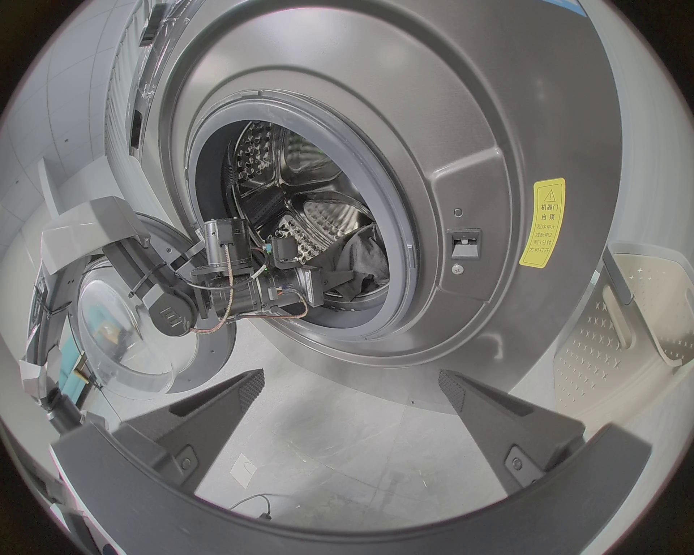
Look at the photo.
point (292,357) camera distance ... 57.4 centimeters
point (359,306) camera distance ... 30.6 centimeters
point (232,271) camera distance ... 20.0 centimeters
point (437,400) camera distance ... 31.1 centimeters
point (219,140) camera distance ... 15.3 centimeters
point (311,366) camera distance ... 54.5 centimeters
